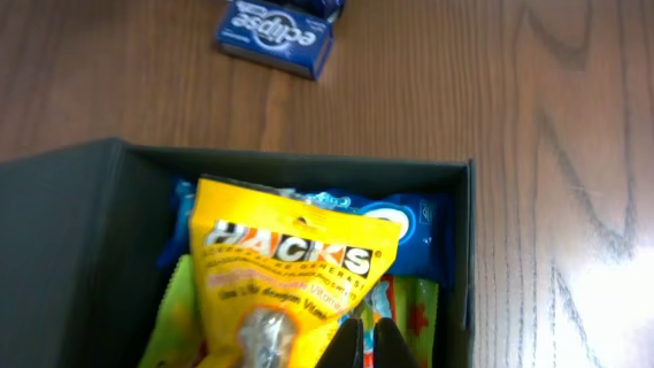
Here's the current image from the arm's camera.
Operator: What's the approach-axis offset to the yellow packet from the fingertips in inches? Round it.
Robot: 4
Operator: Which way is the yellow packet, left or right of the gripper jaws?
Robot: left
